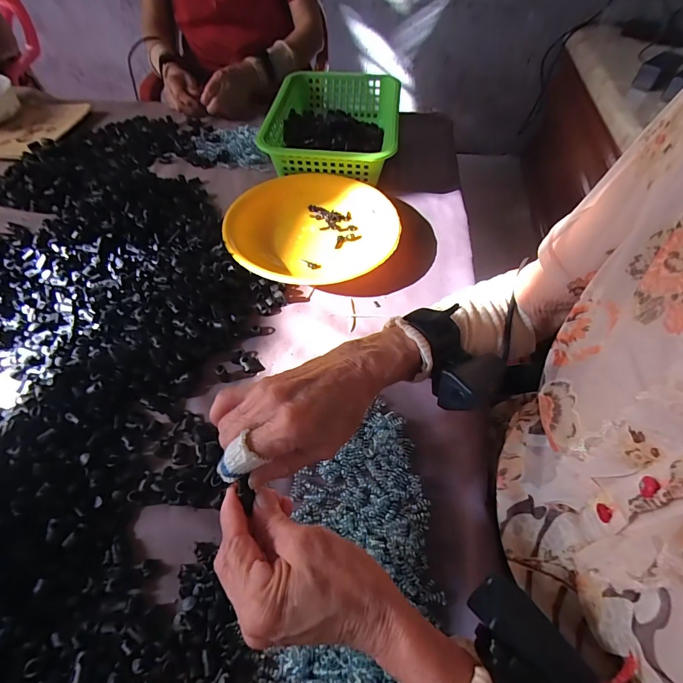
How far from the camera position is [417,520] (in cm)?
34.3

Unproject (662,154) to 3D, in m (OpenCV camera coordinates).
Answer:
(0.181, -0.105, 0.211)

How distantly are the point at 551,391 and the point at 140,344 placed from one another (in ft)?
1.38

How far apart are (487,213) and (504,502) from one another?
4.549 ft

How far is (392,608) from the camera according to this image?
207 millimetres

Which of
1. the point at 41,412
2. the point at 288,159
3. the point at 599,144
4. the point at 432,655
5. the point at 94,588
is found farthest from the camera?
the point at 599,144

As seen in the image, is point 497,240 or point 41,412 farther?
point 497,240

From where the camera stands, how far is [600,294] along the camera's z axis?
0.806ft

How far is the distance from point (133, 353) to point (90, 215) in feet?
0.81

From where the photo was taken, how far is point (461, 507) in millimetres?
342

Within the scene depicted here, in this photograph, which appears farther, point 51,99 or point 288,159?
point 51,99

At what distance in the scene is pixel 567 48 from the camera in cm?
125.8

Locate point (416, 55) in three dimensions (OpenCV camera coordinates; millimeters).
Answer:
(290, -1105, 1444)

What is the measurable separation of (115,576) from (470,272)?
1.701 ft

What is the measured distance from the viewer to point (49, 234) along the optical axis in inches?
20.17

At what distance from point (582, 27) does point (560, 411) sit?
5.301 feet

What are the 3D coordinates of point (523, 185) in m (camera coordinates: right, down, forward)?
(0.755, -0.647, 1.553)

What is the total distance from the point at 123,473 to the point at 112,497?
24 mm

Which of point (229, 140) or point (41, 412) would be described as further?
point (229, 140)

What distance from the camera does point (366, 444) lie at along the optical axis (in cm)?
37.9

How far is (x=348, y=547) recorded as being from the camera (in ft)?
0.73

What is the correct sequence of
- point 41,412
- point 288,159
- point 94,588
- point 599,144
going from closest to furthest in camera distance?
point 94,588, point 41,412, point 288,159, point 599,144

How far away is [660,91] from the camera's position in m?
0.93
